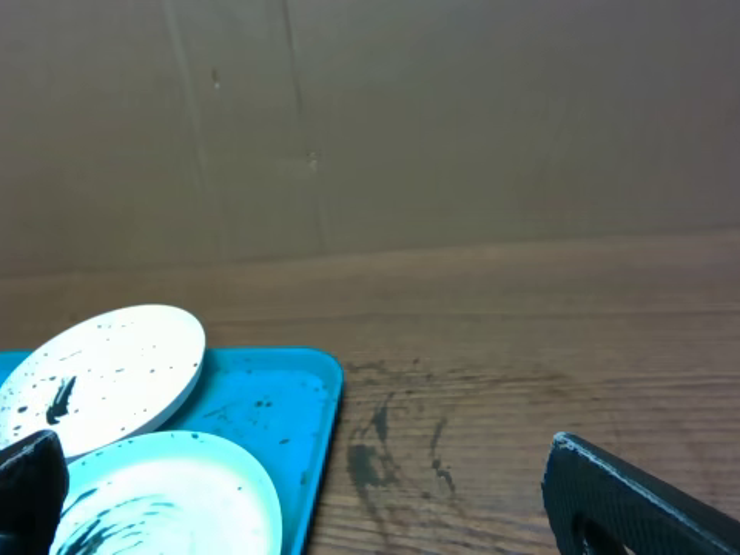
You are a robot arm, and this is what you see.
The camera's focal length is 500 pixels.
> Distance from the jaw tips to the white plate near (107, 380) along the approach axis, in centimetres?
29.1 centimetres along the approach axis.
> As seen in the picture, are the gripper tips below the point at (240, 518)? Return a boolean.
False.
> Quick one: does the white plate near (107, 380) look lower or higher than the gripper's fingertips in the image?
In the image, the white plate near (107, 380) appears higher than the gripper's fingertips.
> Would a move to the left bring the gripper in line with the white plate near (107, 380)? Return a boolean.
True
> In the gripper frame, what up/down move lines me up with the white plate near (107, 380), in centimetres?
Move 19.7 centimetres down.
